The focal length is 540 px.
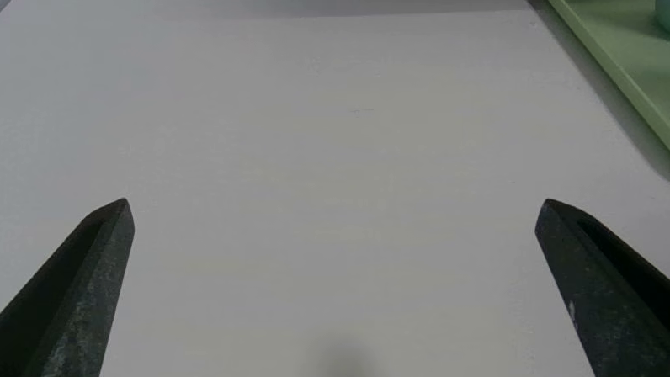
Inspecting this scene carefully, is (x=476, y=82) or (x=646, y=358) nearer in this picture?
(x=646, y=358)

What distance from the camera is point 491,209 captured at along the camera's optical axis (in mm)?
262

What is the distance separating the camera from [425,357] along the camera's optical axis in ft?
0.663

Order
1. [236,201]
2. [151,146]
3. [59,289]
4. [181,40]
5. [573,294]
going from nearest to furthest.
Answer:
[59,289] → [573,294] → [236,201] → [151,146] → [181,40]

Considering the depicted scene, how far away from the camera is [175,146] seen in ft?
0.962

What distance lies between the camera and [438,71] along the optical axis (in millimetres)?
354

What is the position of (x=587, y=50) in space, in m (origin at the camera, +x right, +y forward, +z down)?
(0.164, 0.377, -0.089)

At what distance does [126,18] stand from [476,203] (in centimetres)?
30.0

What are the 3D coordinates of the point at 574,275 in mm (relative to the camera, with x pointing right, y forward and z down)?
(46, 109, 17)

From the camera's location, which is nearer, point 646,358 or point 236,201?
point 646,358

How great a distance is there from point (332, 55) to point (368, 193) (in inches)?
5.37

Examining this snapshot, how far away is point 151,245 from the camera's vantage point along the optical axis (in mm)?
240

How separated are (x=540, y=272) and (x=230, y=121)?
18.2 cm

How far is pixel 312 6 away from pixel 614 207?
0.262 metres

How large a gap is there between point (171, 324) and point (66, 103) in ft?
0.607

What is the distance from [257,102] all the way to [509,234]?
163 mm

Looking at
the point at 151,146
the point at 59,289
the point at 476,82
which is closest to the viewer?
the point at 59,289

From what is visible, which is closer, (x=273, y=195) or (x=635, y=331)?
(x=635, y=331)

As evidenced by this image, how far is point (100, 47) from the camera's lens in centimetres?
37.5

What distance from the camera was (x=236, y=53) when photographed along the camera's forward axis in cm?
37.0

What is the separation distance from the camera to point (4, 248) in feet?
0.773

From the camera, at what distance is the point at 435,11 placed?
0.419 metres

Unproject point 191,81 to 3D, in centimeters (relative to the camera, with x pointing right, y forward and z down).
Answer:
(-9.2, 34.4, -6.8)
